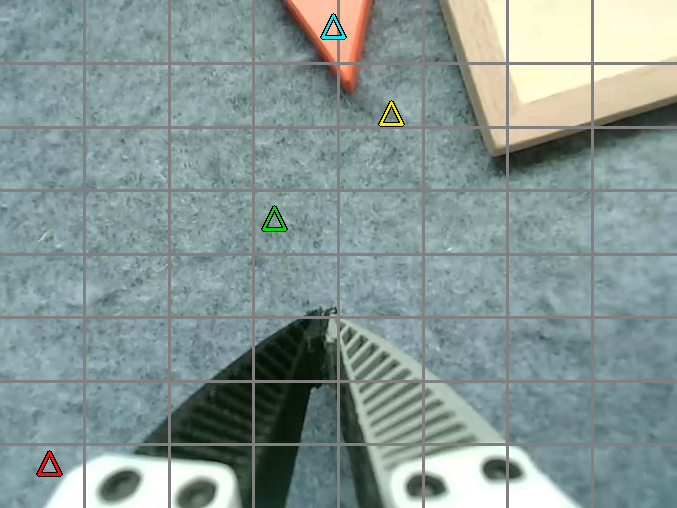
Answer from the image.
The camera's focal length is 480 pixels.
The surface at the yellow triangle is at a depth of 13.6 centimetres.
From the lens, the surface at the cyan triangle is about 13.2 centimetres away.
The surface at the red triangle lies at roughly 14.2 centimetres from the camera.
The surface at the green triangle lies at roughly 13.8 centimetres from the camera.
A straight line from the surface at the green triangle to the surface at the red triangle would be 9.9 centimetres long.
